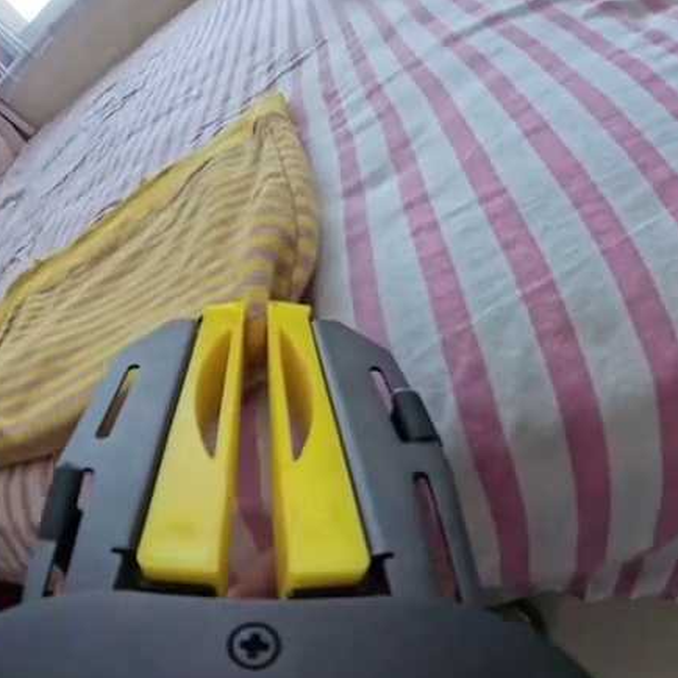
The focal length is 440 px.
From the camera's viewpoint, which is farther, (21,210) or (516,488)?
(21,210)

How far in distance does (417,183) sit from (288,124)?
209mm

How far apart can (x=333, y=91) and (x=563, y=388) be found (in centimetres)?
44.3

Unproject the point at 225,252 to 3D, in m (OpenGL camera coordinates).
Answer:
(-0.096, 0.074, -0.361)

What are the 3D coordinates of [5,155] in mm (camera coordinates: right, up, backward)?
(-2379, 1324, -2363)

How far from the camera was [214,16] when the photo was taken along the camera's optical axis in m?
1.282

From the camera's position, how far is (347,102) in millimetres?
454

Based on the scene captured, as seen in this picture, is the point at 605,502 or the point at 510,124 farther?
the point at 510,124

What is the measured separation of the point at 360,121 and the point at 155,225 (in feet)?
0.906

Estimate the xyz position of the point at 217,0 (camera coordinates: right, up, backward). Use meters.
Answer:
(-0.453, 1.416, -1.440)

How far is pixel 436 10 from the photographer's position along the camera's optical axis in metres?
0.456

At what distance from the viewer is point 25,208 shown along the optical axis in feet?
4.304

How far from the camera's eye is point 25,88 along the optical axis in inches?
89.13

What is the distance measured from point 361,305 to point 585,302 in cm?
13.8

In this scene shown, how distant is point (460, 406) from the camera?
0.230 meters

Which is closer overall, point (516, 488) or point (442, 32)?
point (516, 488)

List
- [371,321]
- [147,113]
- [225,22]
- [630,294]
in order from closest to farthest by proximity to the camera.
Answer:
1. [630,294]
2. [371,321]
3. [147,113]
4. [225,22]

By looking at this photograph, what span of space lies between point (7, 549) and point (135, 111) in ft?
3.841

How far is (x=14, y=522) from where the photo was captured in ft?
1.258

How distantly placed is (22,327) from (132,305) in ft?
1.258

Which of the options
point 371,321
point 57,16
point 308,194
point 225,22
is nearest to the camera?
point 371,321

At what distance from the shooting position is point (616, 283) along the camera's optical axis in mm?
214

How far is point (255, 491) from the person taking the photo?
263mm
